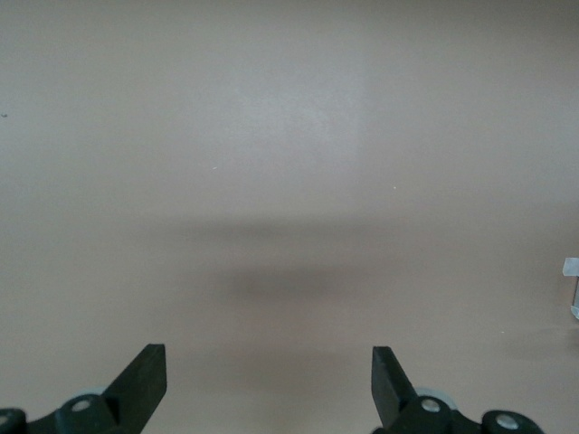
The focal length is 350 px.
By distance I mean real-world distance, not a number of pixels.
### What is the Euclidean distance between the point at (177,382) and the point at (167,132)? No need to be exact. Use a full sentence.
The real-world distance between the point at (177,382) and the point at (167,132) is approximately 0.41m.

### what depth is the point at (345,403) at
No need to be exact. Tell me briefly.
The camera is separated from the point at (345,403) by 0.60m.

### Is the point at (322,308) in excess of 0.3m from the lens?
yes

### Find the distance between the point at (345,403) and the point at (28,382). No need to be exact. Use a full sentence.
The estimated distance from the point at (28,382) to the point at (345,403) is 0.54m.

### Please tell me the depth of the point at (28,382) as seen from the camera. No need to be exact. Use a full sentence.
The range from the camera to the point at (28,382) is 0.59m.

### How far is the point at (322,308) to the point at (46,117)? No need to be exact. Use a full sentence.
The distance from the point at (322,308) to the point at (46,117) is 0.50m.

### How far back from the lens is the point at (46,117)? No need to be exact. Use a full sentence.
The distance between the lens and the point at (46,117) is 0.50m.

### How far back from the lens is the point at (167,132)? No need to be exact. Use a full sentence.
In camera coordinates, the point at (167,132) has a depth of 0.51m.

